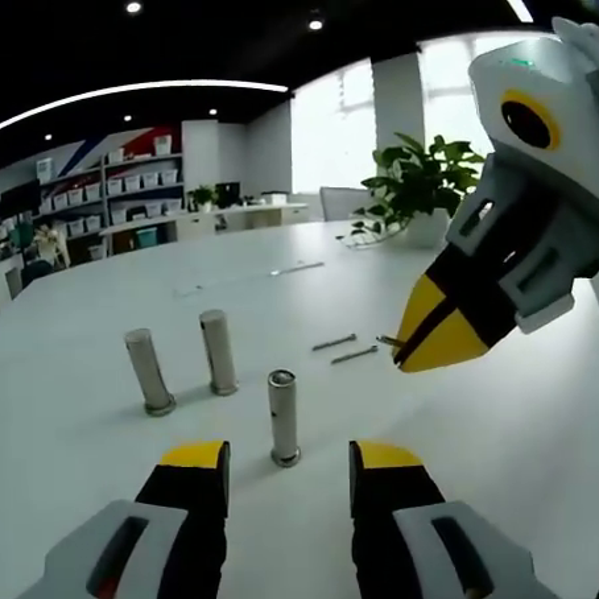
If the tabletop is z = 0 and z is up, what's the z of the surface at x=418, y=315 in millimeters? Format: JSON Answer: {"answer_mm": 87}
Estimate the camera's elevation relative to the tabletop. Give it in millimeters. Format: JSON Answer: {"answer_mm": 144}
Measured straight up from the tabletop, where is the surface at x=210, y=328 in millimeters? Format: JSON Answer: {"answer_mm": 58}
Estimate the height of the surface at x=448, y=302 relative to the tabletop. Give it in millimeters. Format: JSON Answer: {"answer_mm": 98}
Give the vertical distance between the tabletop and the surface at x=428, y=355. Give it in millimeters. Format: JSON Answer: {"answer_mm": 74}
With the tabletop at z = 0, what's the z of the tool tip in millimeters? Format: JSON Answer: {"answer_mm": 41}
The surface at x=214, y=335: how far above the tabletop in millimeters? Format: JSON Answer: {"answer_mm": 53}
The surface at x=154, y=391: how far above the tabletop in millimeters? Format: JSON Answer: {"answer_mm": 21}
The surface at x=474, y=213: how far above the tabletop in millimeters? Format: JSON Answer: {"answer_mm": 142}
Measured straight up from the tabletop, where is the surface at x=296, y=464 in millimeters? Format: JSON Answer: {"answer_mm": 0}
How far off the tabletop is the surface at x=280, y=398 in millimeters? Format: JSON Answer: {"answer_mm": 53}
